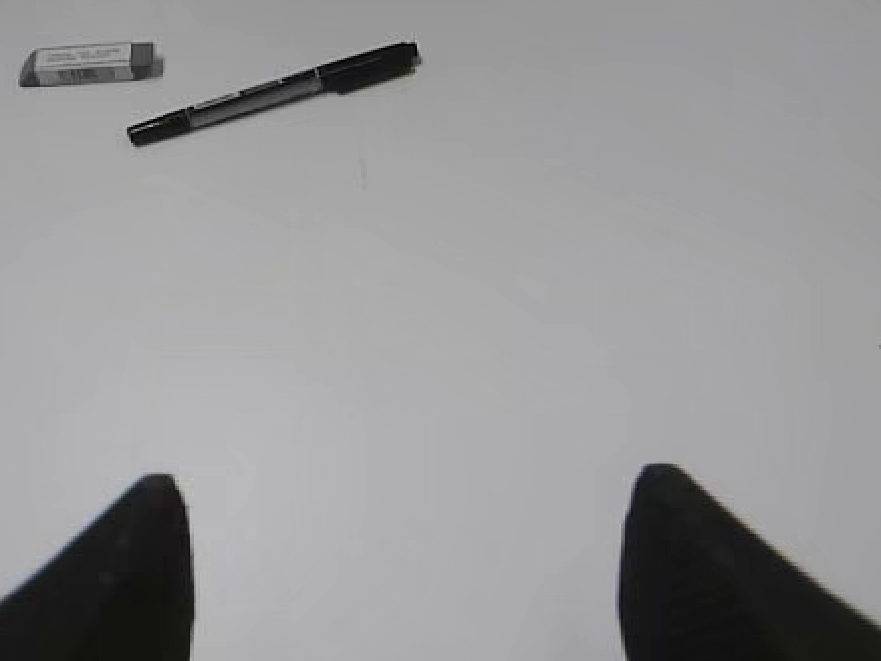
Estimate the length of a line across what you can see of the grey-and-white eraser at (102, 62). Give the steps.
Physical size ~ 6.0 cm
Opposite edges: (23, 68), (154, 59)
Size in pixels = sqrt((154 - 23)**2 + (68 - 59)**2) = 131 px
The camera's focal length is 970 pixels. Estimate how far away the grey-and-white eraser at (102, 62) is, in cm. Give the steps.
Distance = focal length * physical size / size in pixels = 970 * 6.0 / 131 = 44.4 cm
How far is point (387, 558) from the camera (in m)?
0.342
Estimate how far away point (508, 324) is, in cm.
38.9
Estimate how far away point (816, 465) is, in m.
0.358
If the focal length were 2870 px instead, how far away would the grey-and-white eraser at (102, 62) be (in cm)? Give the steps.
Distance = focal length * physical size / size in pixels = 2870 * 6.0 / 131 = 131.5 cm
